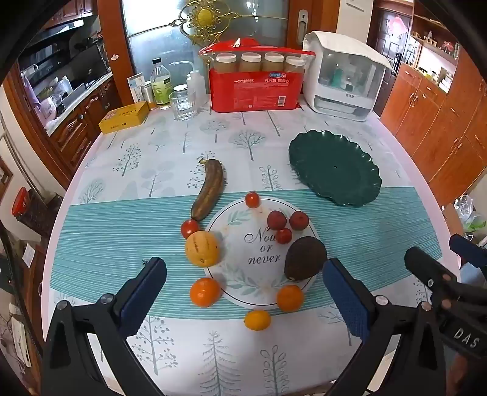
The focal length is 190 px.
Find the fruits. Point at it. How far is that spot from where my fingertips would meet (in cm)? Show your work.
Where the fingertips would meet: pixel (242, 255), depth ≈ 13.1 cm
Fruits: pixel (202, 253), depth ≈ 25.2 cm
Forward = object depth − fingertip depth = 25.2 − 13.1 = 12.1 cm
Right of the fingertips ≈ -5.5 cm
Down from the fingertips ≈ 3.1 cm
Total distance = √(forward² + right² + down²) = √(12.1² + (-5.5)² + 3.1²) = 13.6 cm
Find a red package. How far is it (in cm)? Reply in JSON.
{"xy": [254, 91], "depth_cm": 48.0}
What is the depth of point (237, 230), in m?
0.324
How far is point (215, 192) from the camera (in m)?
0.334
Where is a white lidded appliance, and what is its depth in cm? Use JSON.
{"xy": [344, 73], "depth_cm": 42.2}
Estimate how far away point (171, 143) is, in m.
0.456
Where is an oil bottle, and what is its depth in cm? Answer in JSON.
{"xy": [160, 84], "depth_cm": 49.3}
